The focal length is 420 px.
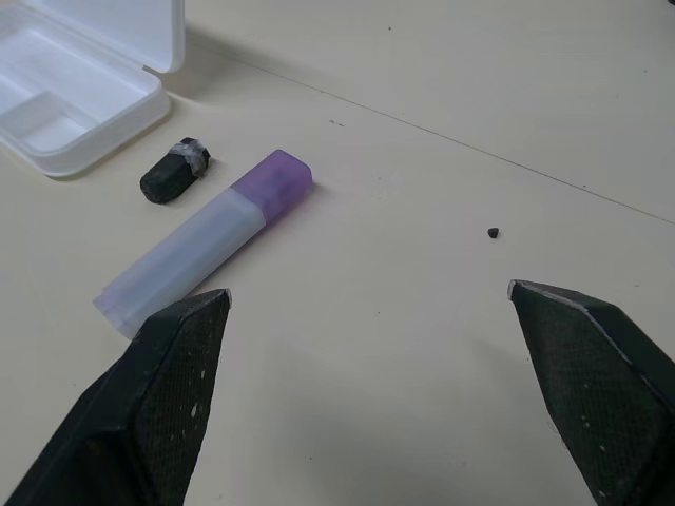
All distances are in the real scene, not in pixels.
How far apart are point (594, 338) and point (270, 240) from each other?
151 millimetres

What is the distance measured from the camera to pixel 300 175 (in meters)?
0.204

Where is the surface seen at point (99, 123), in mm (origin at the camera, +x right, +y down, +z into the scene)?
(-141, -79, 249)

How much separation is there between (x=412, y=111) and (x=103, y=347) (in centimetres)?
21.3

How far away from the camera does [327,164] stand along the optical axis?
231mm

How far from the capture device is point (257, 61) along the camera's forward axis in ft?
0.963

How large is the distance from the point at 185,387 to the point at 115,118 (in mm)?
218

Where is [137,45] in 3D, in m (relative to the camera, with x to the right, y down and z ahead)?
(-0.124, -0.131, 0.260)

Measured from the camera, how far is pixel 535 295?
9.2 centimetres

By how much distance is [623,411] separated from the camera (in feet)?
0.208

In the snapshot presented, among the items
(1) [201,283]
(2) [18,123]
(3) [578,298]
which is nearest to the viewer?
(3) [578,298]

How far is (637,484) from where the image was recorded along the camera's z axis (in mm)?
61

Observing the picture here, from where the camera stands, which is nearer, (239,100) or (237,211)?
(237,211)

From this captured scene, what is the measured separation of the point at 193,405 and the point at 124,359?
0.056 feet

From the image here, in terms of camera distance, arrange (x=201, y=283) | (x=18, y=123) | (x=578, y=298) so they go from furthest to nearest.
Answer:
(x=18, y=123), (x=201, y=283), (x=578, y=298)

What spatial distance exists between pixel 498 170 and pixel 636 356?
0.184m

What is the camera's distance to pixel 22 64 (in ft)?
0.949

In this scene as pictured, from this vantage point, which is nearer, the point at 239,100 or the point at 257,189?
the point at 257,189

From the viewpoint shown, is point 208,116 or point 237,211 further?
point 208,116

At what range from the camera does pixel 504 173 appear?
23.0 centimetres

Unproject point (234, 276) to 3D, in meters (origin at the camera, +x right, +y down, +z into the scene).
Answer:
(-0.045, 0.010, 0.188)

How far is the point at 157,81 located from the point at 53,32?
0.128 m

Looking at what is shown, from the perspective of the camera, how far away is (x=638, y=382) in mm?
61
